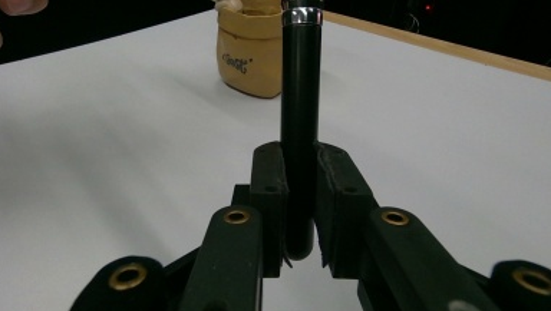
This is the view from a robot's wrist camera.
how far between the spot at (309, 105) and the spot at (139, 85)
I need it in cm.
28.5 centimetres
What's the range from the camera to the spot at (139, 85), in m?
0.321 metres
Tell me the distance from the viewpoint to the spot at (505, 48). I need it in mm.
1378 millimetres
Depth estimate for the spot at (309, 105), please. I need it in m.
0.086 metres
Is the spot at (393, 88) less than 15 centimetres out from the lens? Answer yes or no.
No
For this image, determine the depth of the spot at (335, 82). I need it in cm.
31.9 centimetres
